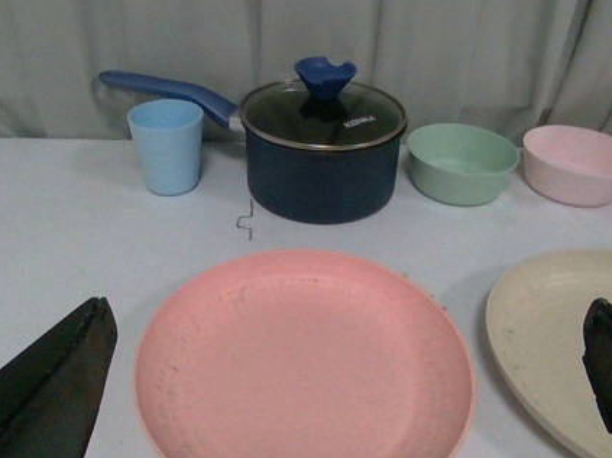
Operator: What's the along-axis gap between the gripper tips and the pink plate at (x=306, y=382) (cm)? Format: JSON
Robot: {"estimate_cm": 20.5}
